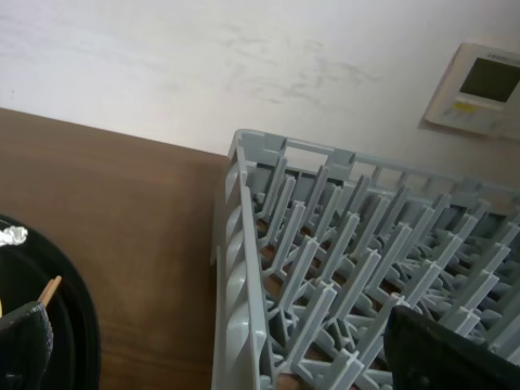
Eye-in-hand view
The gap between the jaw tips and the rack located at column 361, row 260 is about 0.227 metres.
